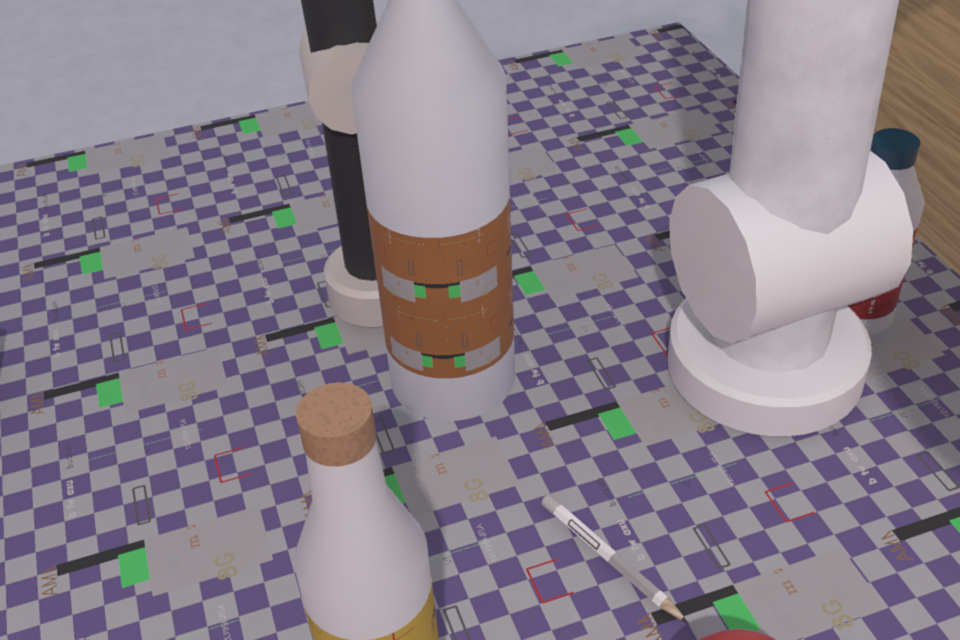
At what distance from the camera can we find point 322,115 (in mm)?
699

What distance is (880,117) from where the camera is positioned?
3.802 ft

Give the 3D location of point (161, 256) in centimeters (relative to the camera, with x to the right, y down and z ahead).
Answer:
(-25.9, -5.2, 89.6)

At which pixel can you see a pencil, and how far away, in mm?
[611, 556], 646 mm

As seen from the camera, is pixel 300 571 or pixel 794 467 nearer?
pixel 300 571

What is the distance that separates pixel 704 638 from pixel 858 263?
0.816 feet

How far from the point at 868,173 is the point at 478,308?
0.250 m

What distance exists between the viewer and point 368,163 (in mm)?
631

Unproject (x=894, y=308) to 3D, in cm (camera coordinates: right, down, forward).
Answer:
(29.6, -0.8, 78.6)

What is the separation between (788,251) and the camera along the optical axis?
2.096ft

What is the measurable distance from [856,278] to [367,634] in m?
0.365

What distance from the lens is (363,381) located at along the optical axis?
2.549 feet

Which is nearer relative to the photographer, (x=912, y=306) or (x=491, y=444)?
(x=491, y=444)

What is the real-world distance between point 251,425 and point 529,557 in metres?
0.218

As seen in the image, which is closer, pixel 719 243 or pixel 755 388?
pixel 719 243

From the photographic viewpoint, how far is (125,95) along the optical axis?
9.507 feet

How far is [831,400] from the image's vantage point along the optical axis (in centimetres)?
70.3

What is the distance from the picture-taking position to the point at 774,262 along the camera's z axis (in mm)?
636
